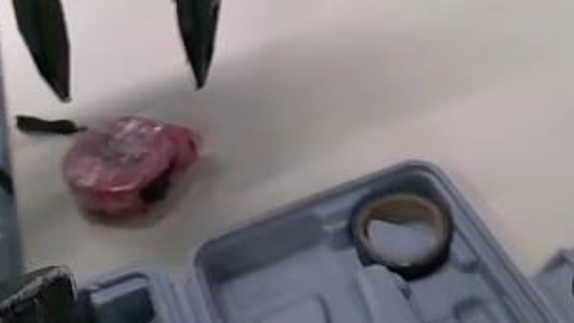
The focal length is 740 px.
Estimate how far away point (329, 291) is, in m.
0.317
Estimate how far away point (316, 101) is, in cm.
40.7
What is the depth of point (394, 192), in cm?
33.6
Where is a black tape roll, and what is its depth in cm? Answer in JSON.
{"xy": [394, 208], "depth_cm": 33.3}
